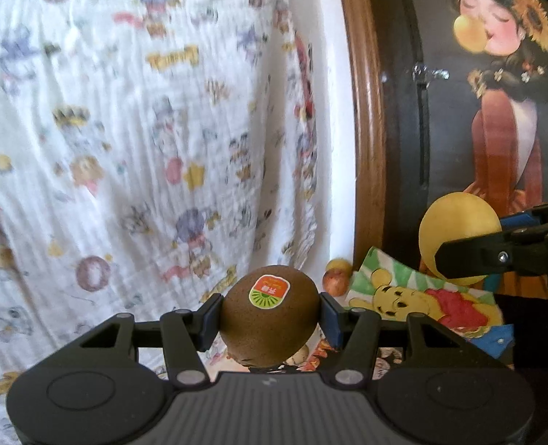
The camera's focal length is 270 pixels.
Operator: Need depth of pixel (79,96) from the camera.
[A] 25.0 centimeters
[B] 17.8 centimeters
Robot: [B] 17.8 centimeters
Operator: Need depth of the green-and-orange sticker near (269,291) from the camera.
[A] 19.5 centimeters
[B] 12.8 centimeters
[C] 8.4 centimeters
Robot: [B] 12.8 centimeters
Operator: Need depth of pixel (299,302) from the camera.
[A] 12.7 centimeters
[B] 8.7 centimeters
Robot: [A] 12.7 centimeters
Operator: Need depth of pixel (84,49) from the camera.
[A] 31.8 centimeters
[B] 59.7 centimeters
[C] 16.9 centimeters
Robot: [C] 16.9 centimeters
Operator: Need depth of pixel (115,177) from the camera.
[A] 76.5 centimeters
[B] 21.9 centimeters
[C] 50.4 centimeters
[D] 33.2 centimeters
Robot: [B] 21.9 centimeters
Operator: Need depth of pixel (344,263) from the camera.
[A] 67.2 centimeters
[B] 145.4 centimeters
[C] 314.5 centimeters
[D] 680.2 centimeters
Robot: [A] 67.2 centimeters
